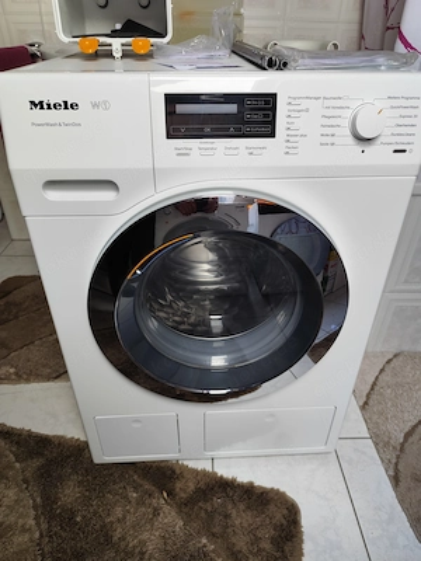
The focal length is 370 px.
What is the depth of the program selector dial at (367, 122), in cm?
52.3
